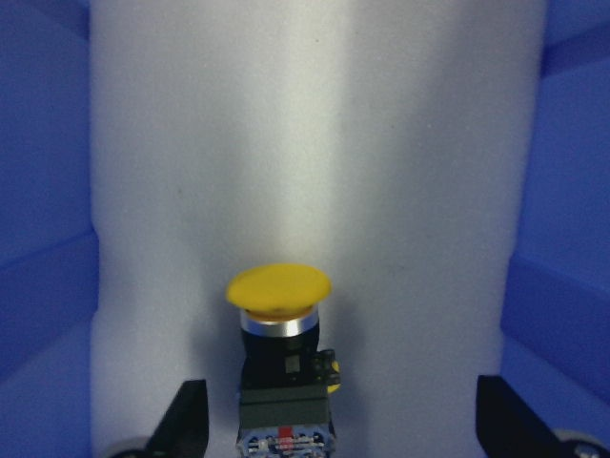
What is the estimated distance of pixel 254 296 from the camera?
160 mm

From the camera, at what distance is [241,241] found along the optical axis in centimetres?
18.2

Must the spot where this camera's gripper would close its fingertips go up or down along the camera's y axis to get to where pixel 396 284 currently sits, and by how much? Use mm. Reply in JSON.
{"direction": "up", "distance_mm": 34}

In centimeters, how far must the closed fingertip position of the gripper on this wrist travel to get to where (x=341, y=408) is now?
4.2

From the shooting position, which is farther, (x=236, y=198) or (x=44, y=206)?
(x=236, y=198)

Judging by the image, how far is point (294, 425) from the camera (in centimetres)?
15.9

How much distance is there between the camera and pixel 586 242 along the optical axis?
0.486 ft

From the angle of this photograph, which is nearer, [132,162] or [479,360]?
[132,162]

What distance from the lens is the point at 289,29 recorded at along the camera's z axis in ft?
0.559

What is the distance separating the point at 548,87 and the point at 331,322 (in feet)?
0.417

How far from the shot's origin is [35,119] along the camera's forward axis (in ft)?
0.434

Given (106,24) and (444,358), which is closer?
(106,24)

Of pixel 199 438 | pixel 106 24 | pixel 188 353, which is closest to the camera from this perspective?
pixel 199 438

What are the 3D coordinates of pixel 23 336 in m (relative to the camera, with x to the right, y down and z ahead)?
(-0.084, 0.032, 0.130)

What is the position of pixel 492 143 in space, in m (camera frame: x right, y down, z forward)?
(0.075, -0.035, 0.181)

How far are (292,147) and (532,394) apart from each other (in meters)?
0.135

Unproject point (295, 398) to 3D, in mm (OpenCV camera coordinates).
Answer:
(-4, 61, 159)

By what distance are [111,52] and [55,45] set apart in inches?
1.10

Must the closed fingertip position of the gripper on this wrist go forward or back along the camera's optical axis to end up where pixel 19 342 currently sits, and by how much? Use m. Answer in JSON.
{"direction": "back", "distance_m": 0.031}

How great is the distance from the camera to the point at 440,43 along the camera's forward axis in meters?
0.174

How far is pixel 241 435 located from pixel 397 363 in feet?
0.242

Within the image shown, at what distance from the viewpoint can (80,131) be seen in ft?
0.529

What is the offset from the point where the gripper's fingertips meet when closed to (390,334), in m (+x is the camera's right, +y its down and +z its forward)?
(0.024, -0.012, 0.031)

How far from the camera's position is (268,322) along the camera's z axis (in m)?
0.155

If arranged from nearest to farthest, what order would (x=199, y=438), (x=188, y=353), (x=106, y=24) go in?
(x=199, y=438), (x=106, y=24), (x=188, y=353)

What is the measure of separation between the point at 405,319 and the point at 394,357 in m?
0.018

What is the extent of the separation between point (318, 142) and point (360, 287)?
63mm
